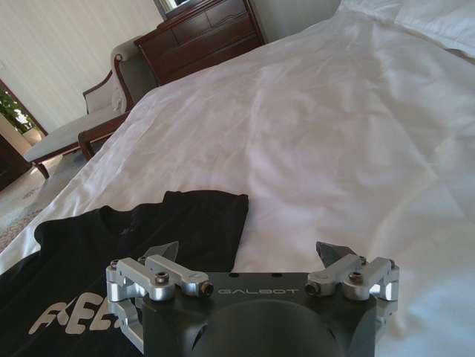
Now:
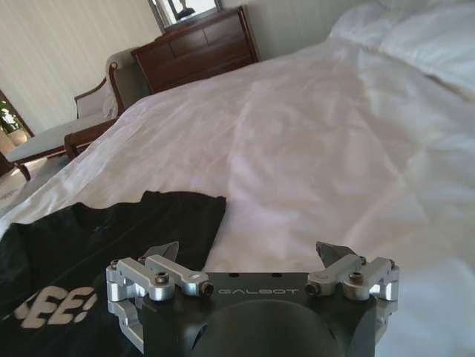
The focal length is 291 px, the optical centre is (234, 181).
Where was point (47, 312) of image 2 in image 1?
[86, 318]
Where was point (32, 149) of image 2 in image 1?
[47, 148]
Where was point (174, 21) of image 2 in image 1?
[175, 6]
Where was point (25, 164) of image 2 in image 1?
[43, 163]
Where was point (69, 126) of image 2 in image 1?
[80, 122]
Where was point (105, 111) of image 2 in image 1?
[114, 104]
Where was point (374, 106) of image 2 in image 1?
[394, 89]
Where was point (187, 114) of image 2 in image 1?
[198, 106]
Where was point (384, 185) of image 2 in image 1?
[412, 177]
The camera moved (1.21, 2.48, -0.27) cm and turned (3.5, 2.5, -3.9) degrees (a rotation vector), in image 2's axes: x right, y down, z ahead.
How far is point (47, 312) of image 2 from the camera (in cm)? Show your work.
Same point in image 1: (86, 318)
Lens distortion: small
Without the rotation = (86, 318) rotated by (-3.5, -2.5, 3.9) degrees = (55, 333)
Parallax in y = 333 - 312 = 21 px
Pixels from centre = 333 - 181 = 152 px
Depth = (focal length · move down - pixels from centre · move ahead) / parallax = (291 · 2.48 - 152 · (-0.27)) / 21 = (721.68 - (-41.04)) / 21 = 762.72 / 21 = 36.3 cm
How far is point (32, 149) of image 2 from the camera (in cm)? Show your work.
Same point in image 1: (47, 148)
Lens distortion: small
Without the rotation = (47, 148) rotated by (-3.5, -2.5, 3.9) degrees = (32, 152)
Parallax in y = 152 - 149 = 3 px, too small to triangulate
Depth by eye ≈ 324.6 cm
